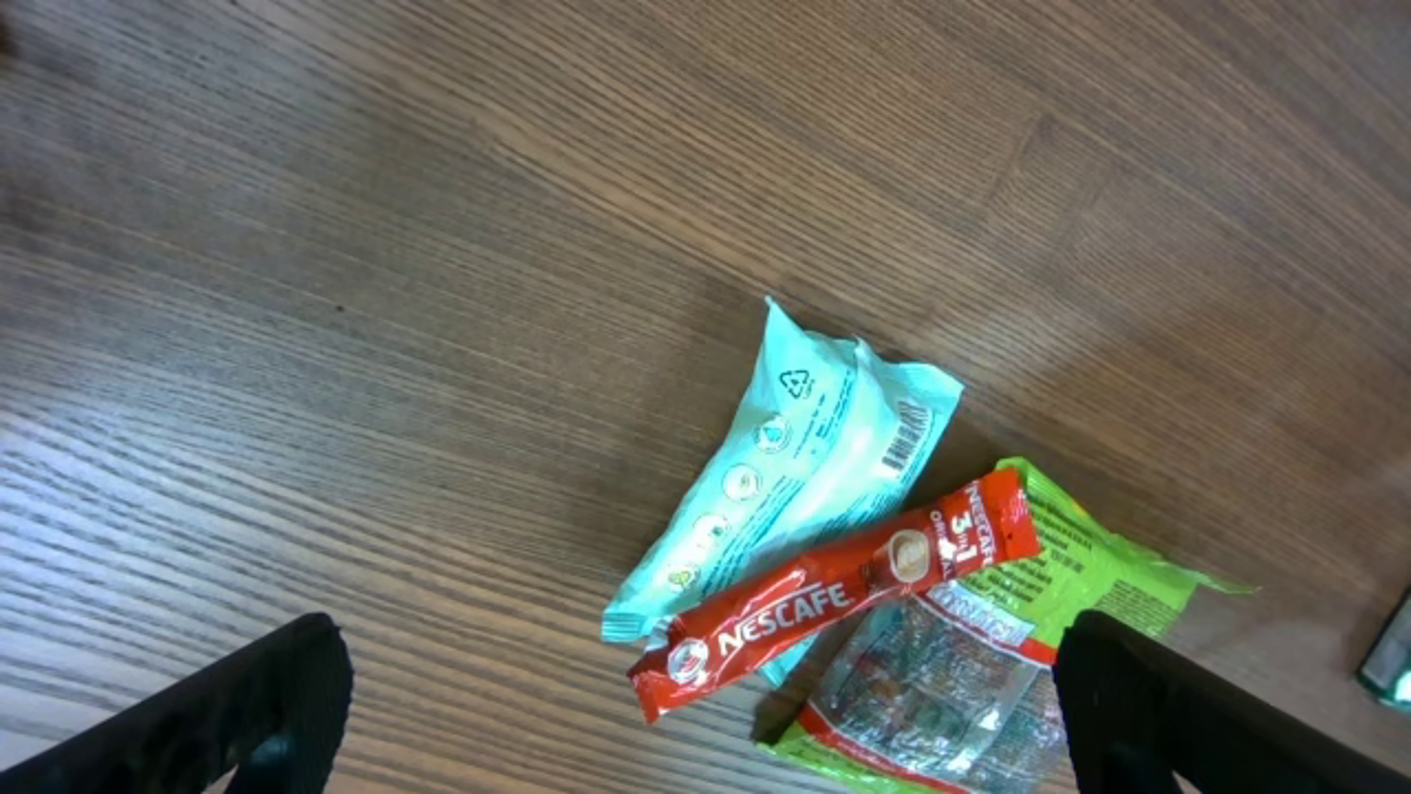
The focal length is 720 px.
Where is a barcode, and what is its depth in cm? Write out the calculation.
Pixel: (913, 415)
Endpoints: (896, 476), (916, 405)
Apparent span = sqrt((916 - 896)^2 + (476 - 405)^2) = 74 px
Actual span ≈ 2.5 cm
Depth = focal length * actual span / apparent span = 720 * 2.5 / 74 = 24.3 cm
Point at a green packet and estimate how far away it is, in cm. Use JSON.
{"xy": [929, 717], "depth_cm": 28.9}
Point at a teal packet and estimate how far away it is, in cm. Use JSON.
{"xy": [845, 415], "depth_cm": 22.6}
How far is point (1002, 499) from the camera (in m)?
0.25
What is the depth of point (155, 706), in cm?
6.8
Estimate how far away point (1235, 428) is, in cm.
31.1
